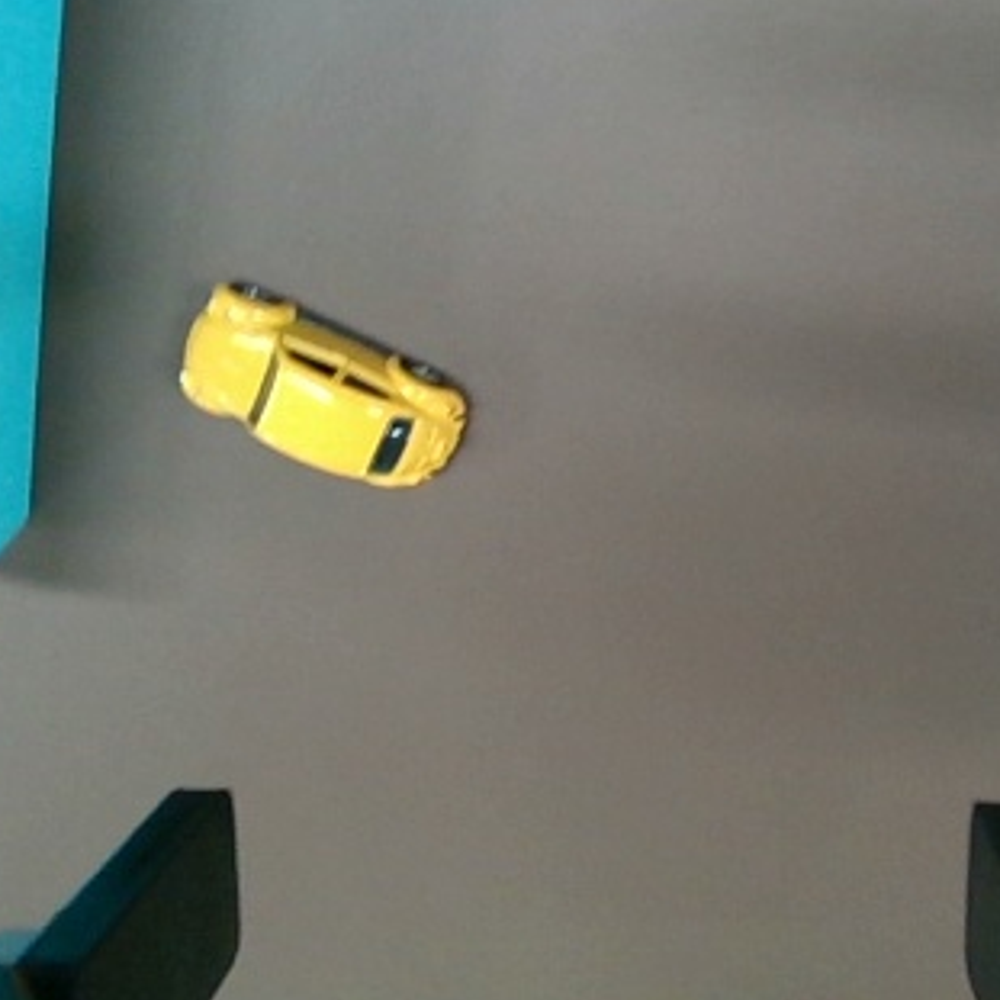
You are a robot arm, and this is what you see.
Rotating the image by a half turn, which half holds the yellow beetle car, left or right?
right
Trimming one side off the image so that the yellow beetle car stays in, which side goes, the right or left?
right
